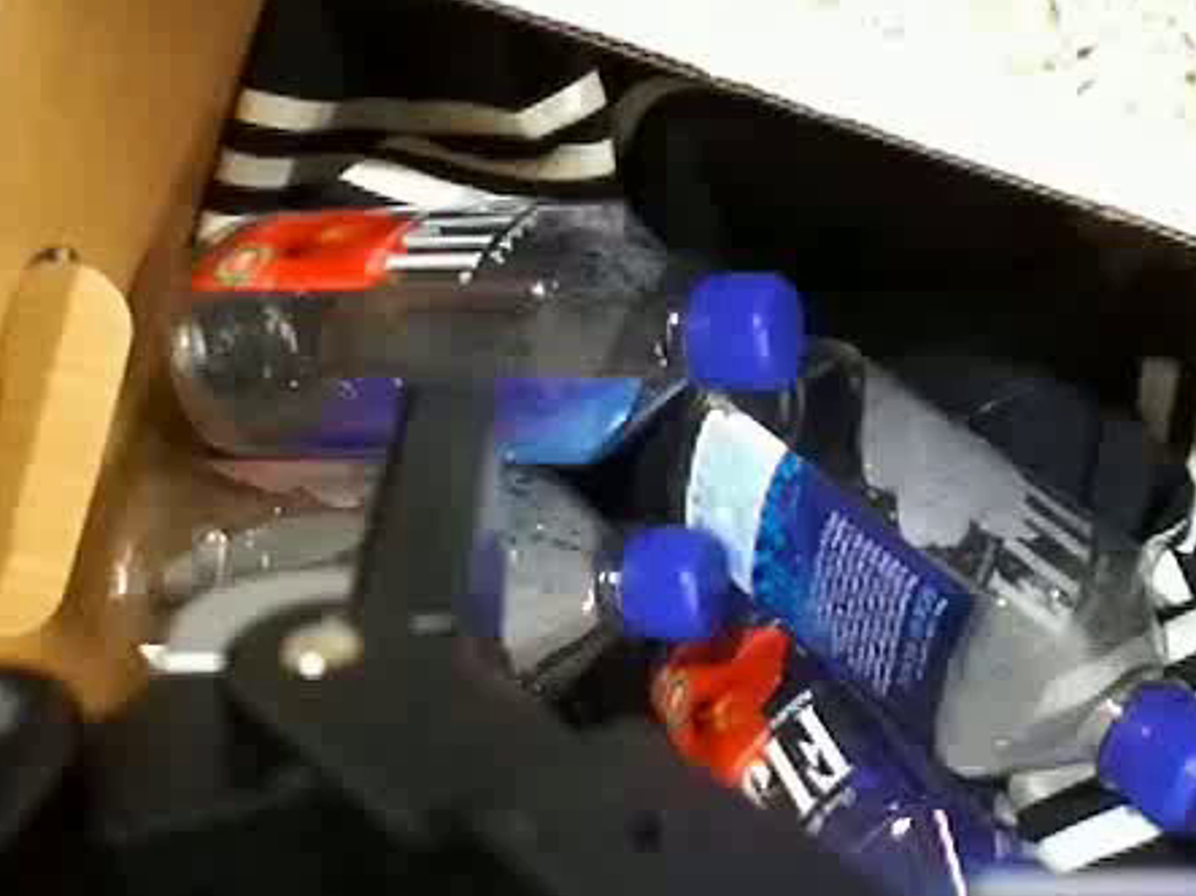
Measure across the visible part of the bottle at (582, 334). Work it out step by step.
Real span ≈ 17.6 cm
Opposite edges: (181, 318), (801, 343)
Span in the image = √((801 − 181)² + (343 − 318)²) = 621 px
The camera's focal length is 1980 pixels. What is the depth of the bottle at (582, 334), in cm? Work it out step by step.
Depth = focal length × real span / span in the image = 1980 × 17.6 / 621 = 56.1 cm
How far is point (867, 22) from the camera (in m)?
0.652
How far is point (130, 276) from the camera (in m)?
0.563
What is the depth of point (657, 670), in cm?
59.1
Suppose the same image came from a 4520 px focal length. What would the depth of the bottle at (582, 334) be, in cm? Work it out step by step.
Depth = focal length × real span / span in the image = 4520 × 17.6 / 621 = 128.1 cm
